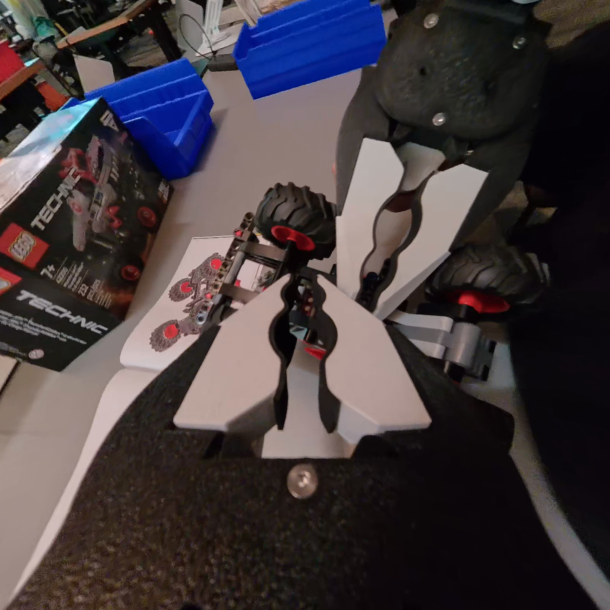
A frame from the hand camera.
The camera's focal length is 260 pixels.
which farther the point at (452, 433) or the instruction sheet at (158, 330) = The instruction sheet at (158, 330)
camera range to the point at (298, 335) = 17 centimeters
camera-to-point at (484, 238) distance = 25 centimeters
camera range to the point at (158, 272) = 35 centimeters
the point at (144, 331) distance from the instruction sheet at (158, 330) = 2 centimeters
the point at (414, 153) depth value = 14 centimeters
